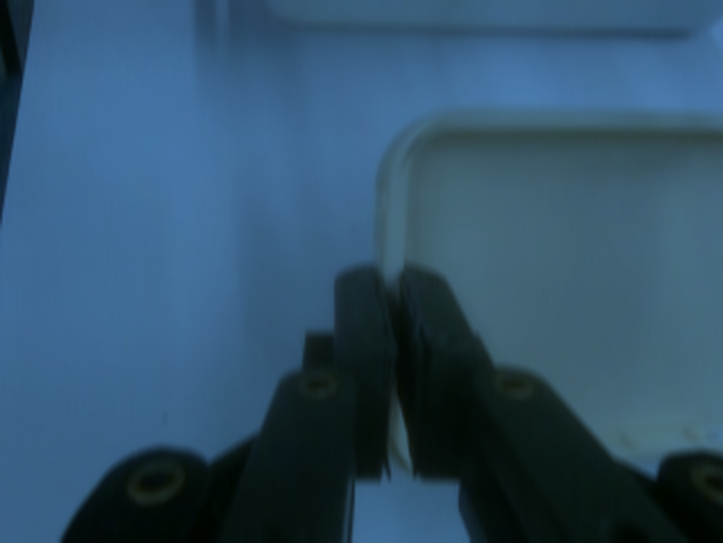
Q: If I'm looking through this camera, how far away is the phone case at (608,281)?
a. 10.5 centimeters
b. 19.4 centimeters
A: a
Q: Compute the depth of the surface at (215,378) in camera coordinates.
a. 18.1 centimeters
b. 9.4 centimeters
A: a
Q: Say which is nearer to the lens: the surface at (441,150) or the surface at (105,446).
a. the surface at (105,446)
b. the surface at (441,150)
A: b
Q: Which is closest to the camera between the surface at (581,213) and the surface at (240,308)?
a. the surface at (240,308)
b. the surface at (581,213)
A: b
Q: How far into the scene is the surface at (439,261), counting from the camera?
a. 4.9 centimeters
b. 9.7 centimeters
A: b
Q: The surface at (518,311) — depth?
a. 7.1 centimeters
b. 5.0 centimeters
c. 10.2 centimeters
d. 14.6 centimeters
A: c
